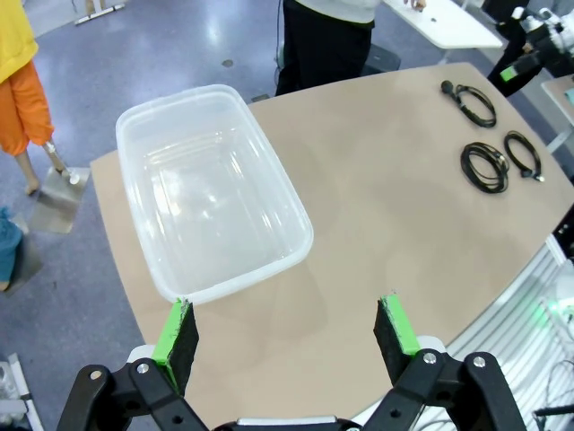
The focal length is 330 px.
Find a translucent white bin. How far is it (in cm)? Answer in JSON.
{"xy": [221, 222], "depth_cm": 51.6}
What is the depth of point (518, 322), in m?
0.680
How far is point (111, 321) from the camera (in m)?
1.210
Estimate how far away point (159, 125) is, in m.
0.514
